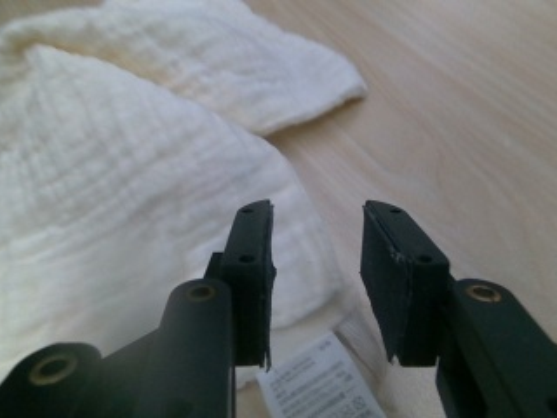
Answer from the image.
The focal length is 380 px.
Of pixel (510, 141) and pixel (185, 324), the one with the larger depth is pixel (510, 141).
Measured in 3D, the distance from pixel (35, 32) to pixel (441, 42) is 8 inches.
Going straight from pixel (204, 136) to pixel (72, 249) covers 3 inches.
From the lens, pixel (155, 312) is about 5 inches away.
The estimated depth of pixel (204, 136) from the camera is 7 inches.
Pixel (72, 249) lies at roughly 6 inches from the camera.
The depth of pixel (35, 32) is 7 inches.
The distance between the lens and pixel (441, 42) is 8 inches.
